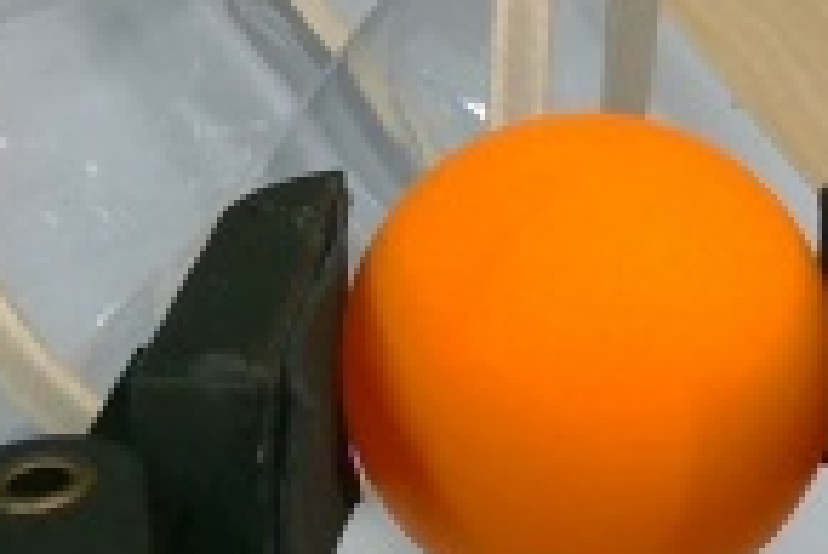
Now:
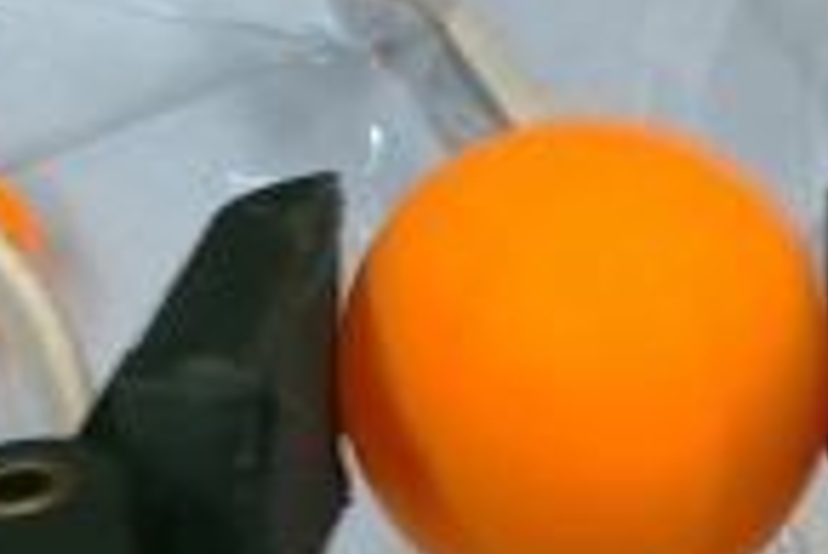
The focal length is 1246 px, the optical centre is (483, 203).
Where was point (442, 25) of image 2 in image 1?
out of view
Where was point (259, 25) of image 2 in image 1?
out of view
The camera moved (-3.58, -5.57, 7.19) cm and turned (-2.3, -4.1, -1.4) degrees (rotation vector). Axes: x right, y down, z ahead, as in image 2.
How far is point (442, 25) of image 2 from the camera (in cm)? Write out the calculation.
Match in image 1: out of view, so can't triangulate
Depth ≈ 35.9 cm
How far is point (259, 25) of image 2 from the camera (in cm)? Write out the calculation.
Match in image 1: out of view, so can't triangulate
Depth ≈ 35.9 cm
